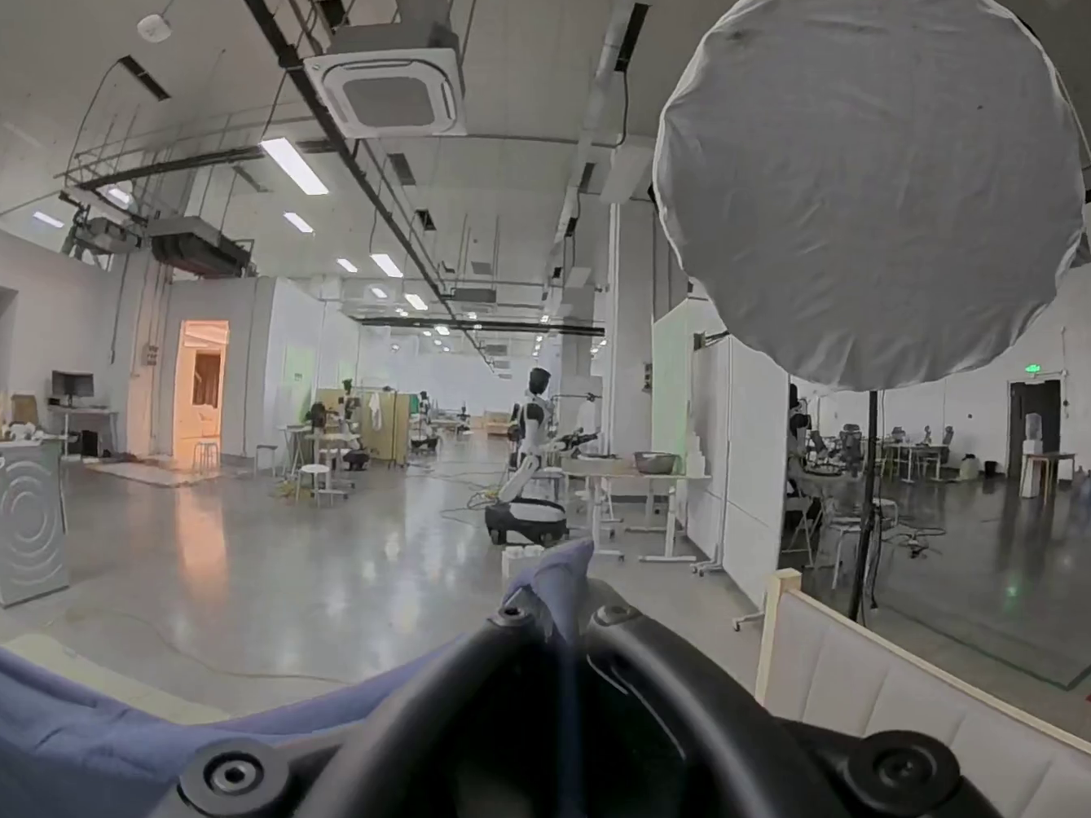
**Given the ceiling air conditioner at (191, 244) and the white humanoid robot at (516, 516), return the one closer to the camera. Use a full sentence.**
In the comparison between the ceiling air conditioner at (191, 244) and the white humanoid robot at (516, 516), the closer to the camera is the white humanoid robot.

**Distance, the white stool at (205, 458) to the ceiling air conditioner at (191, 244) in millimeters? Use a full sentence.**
The distance separating the white stool at (205, 458) and the ceiling air conditioner at (191, 244) is roughly 3003 mm.

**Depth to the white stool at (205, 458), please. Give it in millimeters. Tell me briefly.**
The white stool at (205, 458) sits 5202 mm from the camera.

